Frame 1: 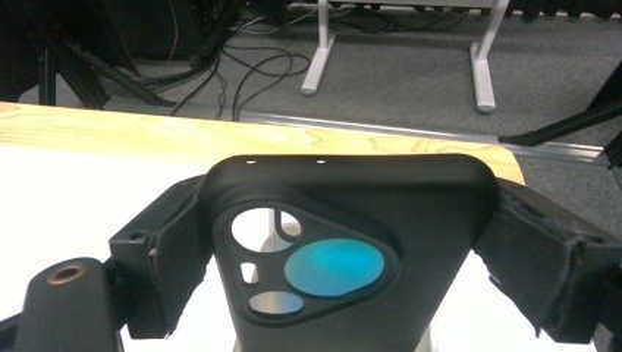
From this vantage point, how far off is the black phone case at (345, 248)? ~0.09 m
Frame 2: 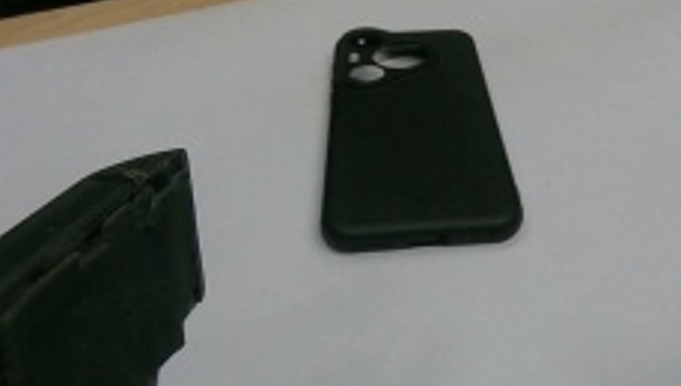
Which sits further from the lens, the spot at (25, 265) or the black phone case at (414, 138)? The black phone case at (414, 138)
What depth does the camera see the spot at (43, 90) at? ~0.36 m
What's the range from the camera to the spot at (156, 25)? ~0.41 m
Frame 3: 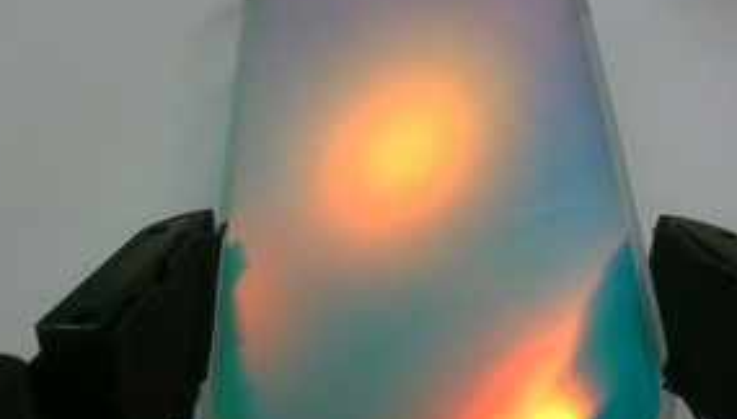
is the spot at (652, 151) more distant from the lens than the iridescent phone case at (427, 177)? Yes
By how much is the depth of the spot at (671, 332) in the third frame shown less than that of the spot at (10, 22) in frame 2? 0.39 m
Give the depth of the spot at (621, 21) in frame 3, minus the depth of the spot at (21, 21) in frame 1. -0.96 m
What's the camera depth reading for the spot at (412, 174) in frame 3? ~0.11 m
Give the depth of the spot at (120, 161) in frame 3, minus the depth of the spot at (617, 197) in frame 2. -0.09 m
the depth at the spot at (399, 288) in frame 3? ~0.10 m
